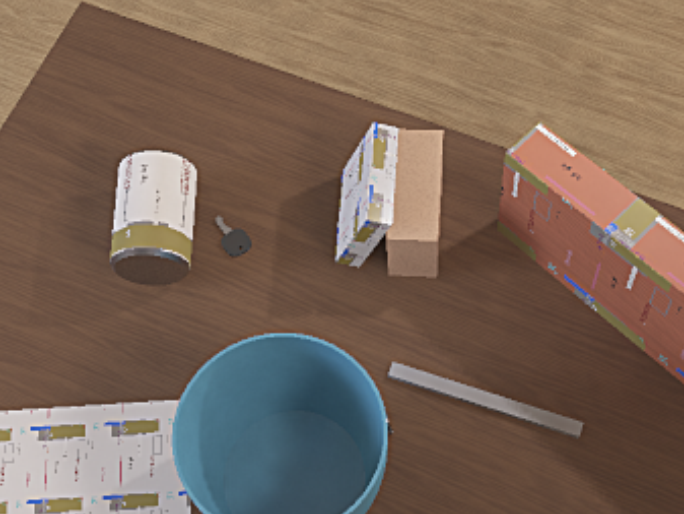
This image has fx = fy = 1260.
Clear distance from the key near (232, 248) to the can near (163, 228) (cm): 2.5 centimetres
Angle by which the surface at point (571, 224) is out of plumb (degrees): 0°
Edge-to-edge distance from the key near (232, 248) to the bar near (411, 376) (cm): 18.0 centimetres
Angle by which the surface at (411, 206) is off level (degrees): 0°
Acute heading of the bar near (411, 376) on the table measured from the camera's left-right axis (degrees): 20°
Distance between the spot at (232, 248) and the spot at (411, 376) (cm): 21.4 centimetres
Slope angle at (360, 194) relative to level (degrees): 68°
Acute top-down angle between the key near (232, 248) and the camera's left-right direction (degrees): 55°
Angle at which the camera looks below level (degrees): 64°
